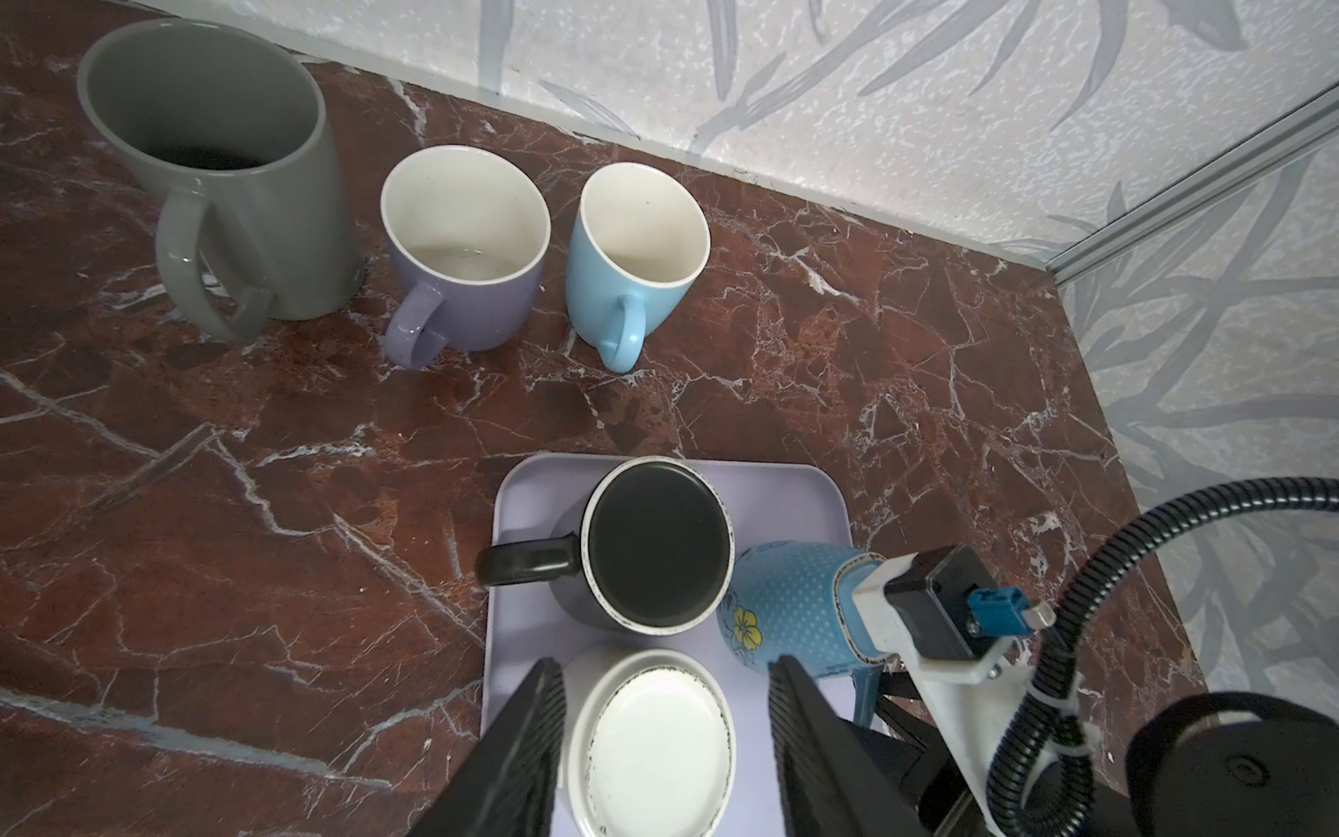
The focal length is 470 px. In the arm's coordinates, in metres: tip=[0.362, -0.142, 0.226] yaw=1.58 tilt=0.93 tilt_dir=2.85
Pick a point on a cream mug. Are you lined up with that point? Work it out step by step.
Cream mug: at (656, 747)
Going straight down, the gripper lands at: (526, 655)
Gap right in the picture ~ 0.051 m
Gap up in the picture ~ -0.034 m
Picture right, in the arm's axes = (cos(yaw), sin(yaw)) = (cos(1.58), sin(1.58)) = (-0.009, 1.000)
Picture up, in the arm's axes = (-sin(yaw), cos(yaw)) = (-1.000, -0.009)
Move = gap right * picture right + gap up * picture up = 0.051 * (-0.009, 1.000) + (-0.034) * (-1.000, -0.009) = (0.034, 0.051) m
Target = tip + move = (0.362, -0.142) + (0.034, 0.051) = (0.396, -0.091) m
Distance to move = sqrt(0.034**2 + 0.051**2) = 0.061 m
Lined up (within 0.02 m)? 0.061 >= 0.02, so no
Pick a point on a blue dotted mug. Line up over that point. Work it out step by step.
Blue dotted mug: at (790, 616)
Going straight down, the gripper lands at: (526, 655)
Gap right in the picture ~ 0.135 m
Gap up in the picture ~ 0.018 m
Picture right, in the arm's axes = (cos(yaw), sin(yaw)) = (cos(1.58), sin(1.58)) = (-0.009, 1.000)
Picture up, in the arm's axes = (-sin(yaw), cos(yaw)) = (-1.000, -0.009)
Move = gap right * picture right + gap up * picture up = 0.135 * (-0.009, 1.000) + 0.018 * (-1.000, -0.009) = (-0.019, 0.135) m
Target = tip + move = (0.362, -0.142) + (-0.019, 0.135) = (0.343, -0.007) m
Distance to move = sqrt((-0.019)**2 + 0.135**2) = 0.136 m
Lined up before moving (within 0.02 m)? 0.136 >= 0.02, so no
